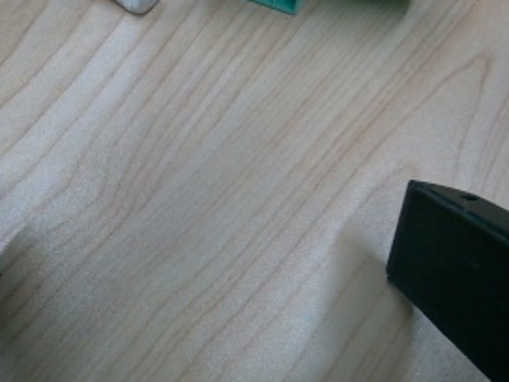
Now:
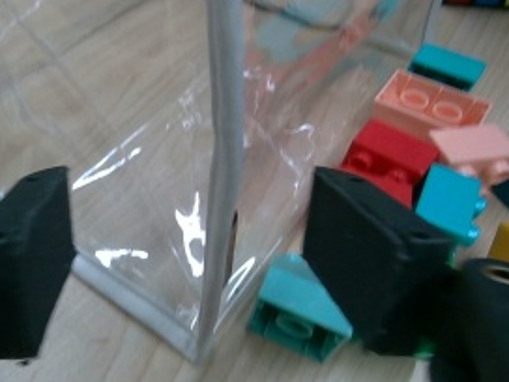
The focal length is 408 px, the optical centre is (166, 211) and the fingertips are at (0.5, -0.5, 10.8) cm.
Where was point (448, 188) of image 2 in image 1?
out of view
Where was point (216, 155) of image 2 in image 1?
out of view
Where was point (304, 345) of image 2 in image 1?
out of view
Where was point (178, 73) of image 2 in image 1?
out of view
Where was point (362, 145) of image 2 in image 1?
out of view
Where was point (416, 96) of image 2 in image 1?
out of view
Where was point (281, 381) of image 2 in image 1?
[244, 31]
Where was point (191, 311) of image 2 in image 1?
out of view
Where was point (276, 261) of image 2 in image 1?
out of view
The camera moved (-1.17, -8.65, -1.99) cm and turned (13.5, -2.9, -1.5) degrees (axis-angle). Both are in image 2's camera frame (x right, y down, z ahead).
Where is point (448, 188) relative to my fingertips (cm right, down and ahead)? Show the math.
In image 1: out of view, so can't triangulate
Estimated depth: about 15.9 cm
Right of the camera = (x - centre x) * depth / focal length = (448 - 166) * 15.9 / 408 = 11.0 cm
Down from the camera = (y - centre y) * depth / focal length = (188 - 211) * 15.9 / 408 = -0.9 cm
From the fingertips = (right, down, depth) - fingertips = (11.0, -0.9, 15.9) - (0.5, -0.5, 10.8) = (10.5, -0.4, 5.1) cm
Between the fingers? no
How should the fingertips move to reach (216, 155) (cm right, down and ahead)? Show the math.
In image 1: out of view, so can't triangulate
Estimated depth: about 9.5 cm
Right of the camera = (x - centre x) * depth / focal length = (216 - 166) * 9.5 / 408 = 1.2 cm
Down from the camera = (y - centre y) * depth / focal length = (155 - 211) * 9.5 / 408 = -1.3 cm
From the fingertips = (right, down, depth) - fingertips = (1.2, -1.3, 9.5) - (0.5, -0.5, 10.8) = (0.7, -0.8, -1.3) cm
Between the fingers? maybe
